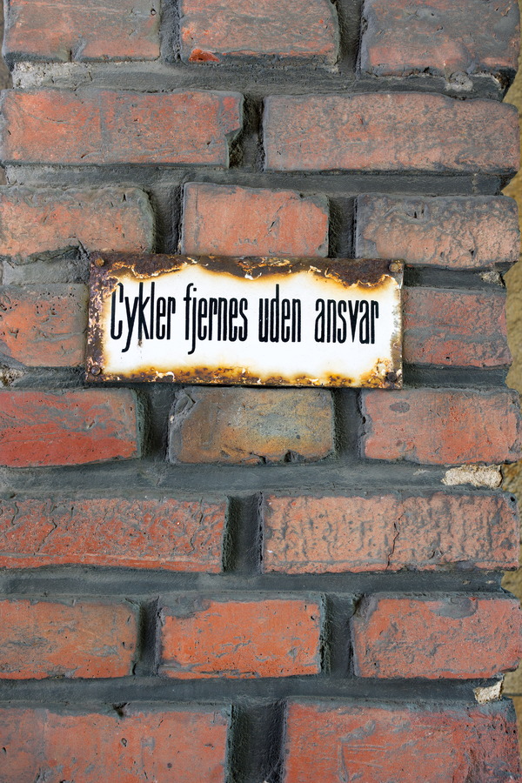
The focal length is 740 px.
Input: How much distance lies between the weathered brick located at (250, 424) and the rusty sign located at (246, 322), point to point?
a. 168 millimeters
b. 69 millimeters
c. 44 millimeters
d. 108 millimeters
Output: b
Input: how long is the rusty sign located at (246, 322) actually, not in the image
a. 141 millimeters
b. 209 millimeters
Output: b
